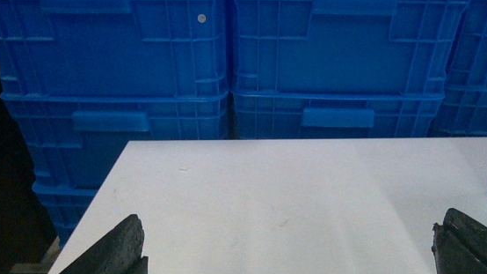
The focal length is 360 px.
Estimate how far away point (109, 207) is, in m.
0.383
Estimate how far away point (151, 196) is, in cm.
39.9
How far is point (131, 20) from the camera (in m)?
0.428
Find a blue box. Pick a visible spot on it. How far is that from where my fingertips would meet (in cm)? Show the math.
Where the fingertips would meet: at (293, 229), depth ≈ 10.0 cm
Blue box: at (358, 25), depth ≈ 46.5 cm
Ahead = object depth − fingertip depth = 46.5 − 10.0 = 36.5 cm
Right of the fingertips ≈ 11.7 cm
Down from the fingertips ≈ -18.4 cm
Distance = √(ahead² + right² + down²) = √(36.5² + 11.7² + (-18.4)²) = 42.5 cm
